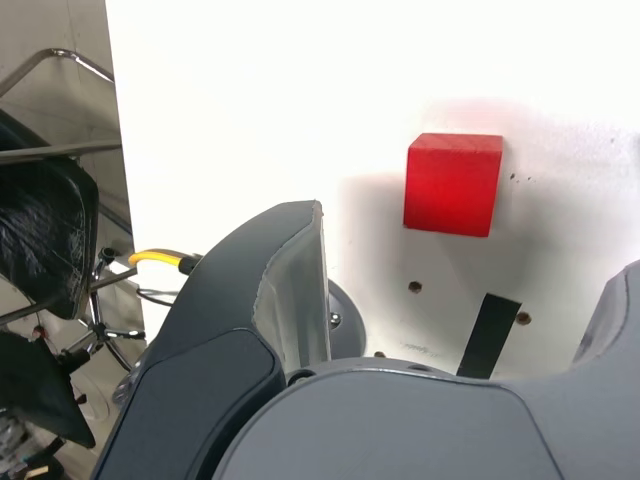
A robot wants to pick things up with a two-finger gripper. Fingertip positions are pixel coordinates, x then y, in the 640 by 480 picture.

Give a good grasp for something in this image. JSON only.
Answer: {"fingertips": [[395, 170], [519, 181]]}

